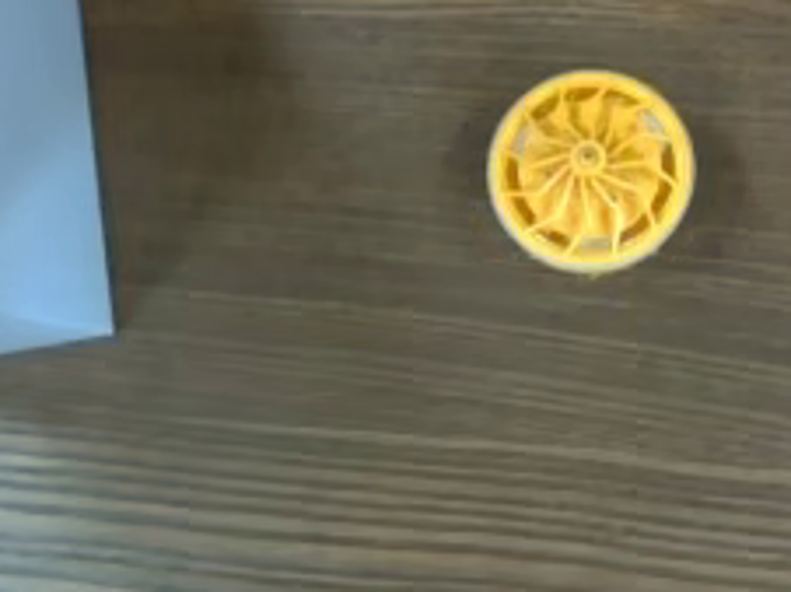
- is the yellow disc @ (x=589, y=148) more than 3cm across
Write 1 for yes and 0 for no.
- 1
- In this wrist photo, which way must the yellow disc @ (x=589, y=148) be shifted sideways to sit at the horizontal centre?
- Left.
